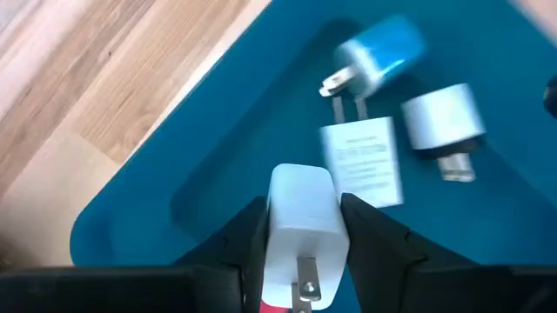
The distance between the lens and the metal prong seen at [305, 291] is 8.2 centimetres.
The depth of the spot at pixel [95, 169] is 17.1 centimetres.
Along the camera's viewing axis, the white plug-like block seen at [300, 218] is 9.0 centimetres out.
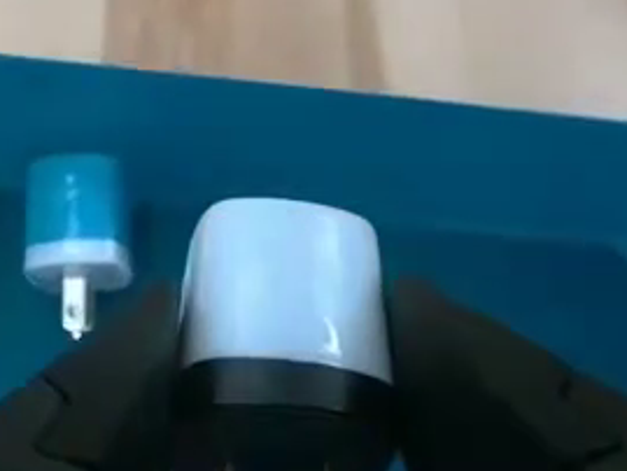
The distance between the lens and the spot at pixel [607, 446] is 6.5 centimetres.
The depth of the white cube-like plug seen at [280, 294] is 10.0 centimetres.
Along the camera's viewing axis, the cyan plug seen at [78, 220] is 20.7 centimetres out.
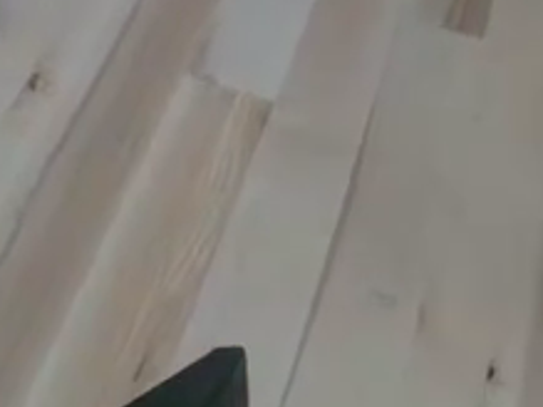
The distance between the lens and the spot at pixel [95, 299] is 32.0 centimetres.
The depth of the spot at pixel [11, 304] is 31.6 centimetres.
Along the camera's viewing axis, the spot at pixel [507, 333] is 32.5 centimetres out.
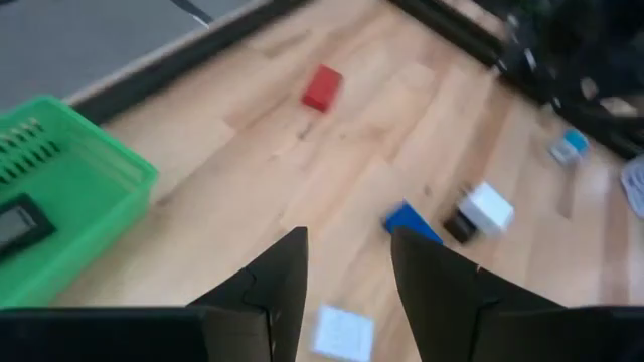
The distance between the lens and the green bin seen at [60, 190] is 26.9 centimetres.
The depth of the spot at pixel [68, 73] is 125.4 centimetres.
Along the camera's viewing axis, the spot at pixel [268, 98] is 38.9 centimetres out.
